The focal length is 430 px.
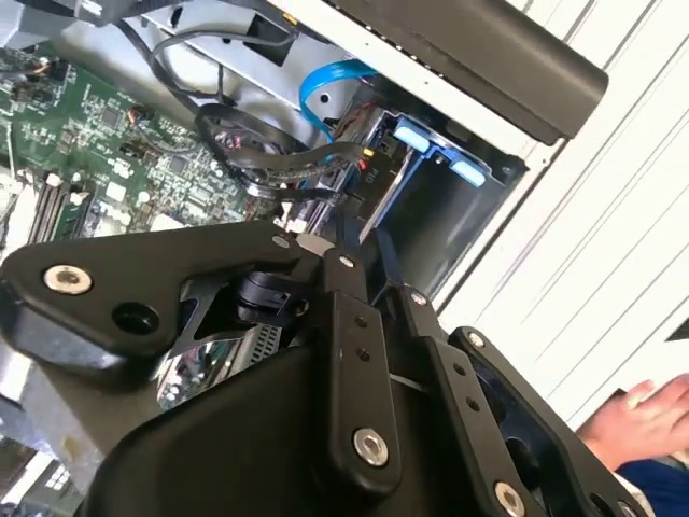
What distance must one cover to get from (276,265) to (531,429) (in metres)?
0.07

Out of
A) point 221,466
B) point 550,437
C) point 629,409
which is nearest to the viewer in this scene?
point 221,466

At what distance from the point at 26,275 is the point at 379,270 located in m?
0.10

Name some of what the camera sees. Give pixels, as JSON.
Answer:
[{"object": "blue flat wire", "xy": [317, 79]}]

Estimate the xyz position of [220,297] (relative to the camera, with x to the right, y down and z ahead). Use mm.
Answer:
(-31, 10, 107)

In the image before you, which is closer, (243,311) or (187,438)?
(187,438)

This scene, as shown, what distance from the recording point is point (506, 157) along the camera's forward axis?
19.5 centimetres

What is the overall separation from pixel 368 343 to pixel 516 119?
134 mm

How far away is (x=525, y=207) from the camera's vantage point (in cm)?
36.7

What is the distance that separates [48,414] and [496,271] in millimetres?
375

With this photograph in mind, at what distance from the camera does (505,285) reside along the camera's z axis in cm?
39.6

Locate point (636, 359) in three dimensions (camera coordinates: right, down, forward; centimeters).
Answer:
(29.6, 10.3, 42.5)

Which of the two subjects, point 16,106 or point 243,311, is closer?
point 243,311

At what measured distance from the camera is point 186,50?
319mm

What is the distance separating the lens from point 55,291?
0.218ft

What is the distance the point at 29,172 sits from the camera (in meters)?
0.34

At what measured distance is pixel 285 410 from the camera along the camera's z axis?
74 mm

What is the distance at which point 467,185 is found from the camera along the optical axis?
0.816ft
